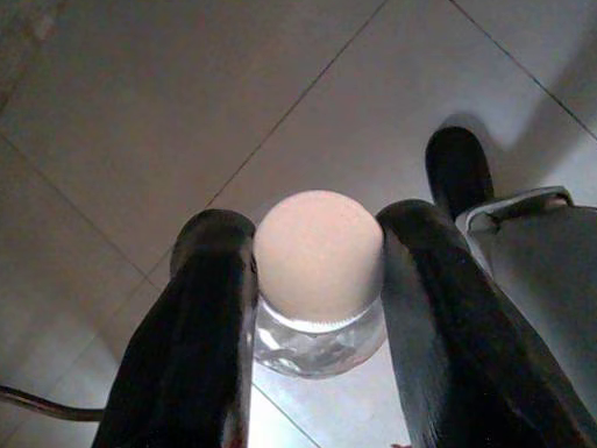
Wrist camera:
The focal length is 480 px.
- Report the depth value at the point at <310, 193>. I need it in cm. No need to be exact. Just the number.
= 9
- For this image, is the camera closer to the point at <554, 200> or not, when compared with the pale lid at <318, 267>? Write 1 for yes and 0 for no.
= 0
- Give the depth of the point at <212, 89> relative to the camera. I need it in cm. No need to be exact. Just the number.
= 64
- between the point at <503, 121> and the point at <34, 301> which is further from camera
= point at <34, 301>
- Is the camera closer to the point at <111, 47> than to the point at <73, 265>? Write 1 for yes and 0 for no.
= 1
